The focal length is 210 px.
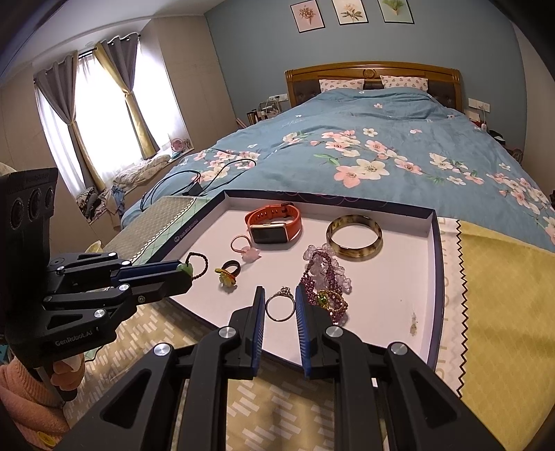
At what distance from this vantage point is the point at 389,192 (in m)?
0.40

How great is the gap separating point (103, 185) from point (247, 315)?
2.47 m

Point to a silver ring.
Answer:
(280, 307)

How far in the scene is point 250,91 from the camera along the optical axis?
7.280 feet

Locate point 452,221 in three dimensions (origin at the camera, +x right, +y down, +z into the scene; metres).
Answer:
(0.206, -0.022, 0.191)

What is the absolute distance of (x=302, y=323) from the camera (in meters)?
0.09

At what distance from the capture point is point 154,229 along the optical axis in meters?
0.36

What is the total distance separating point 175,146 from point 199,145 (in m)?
0.31

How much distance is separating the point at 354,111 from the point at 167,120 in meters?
2.23

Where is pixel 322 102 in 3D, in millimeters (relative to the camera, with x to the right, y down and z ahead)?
(362, -1133, 1462)

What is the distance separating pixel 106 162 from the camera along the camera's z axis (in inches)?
65.25

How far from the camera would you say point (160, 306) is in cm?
21.2

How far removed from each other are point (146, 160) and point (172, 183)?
5.881 feet

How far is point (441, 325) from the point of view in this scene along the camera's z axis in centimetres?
10.2

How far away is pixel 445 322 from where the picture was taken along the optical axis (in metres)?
0.13

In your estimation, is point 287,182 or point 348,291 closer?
point 348,291

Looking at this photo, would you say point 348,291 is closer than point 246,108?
Yes

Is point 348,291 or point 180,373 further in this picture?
point 348,291
